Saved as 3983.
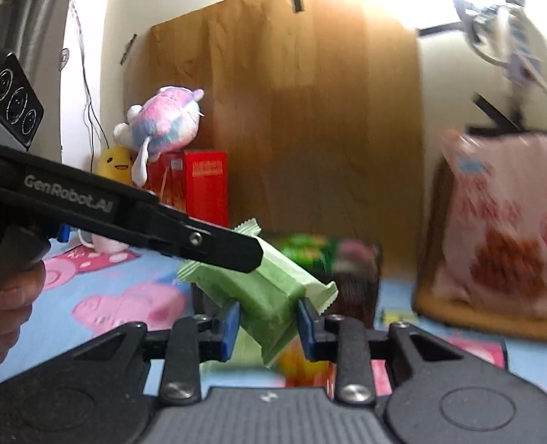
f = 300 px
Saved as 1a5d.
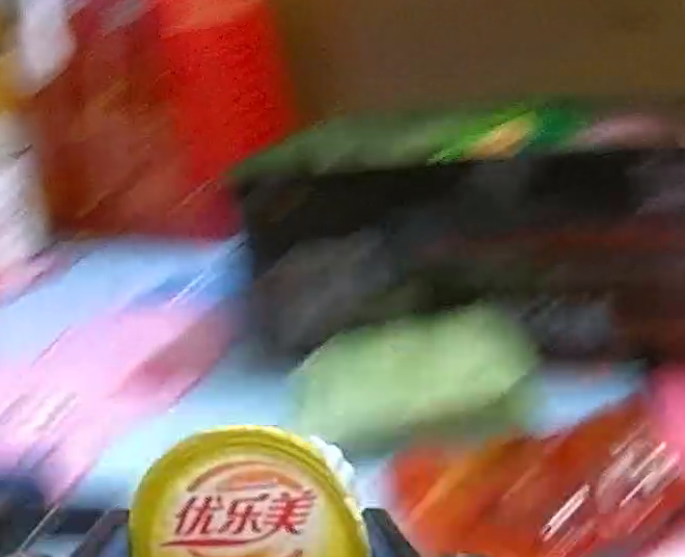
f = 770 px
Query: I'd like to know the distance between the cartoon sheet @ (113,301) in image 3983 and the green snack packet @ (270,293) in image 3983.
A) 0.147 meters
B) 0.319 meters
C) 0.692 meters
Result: B) 0.319 meters
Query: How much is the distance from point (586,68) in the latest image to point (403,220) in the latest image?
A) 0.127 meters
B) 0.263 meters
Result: B) 0.263 meters
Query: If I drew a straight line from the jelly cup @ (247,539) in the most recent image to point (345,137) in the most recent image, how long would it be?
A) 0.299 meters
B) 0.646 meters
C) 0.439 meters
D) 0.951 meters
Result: A) 0.299 meters
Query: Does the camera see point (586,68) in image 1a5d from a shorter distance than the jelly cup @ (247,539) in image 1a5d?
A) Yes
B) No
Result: B) No
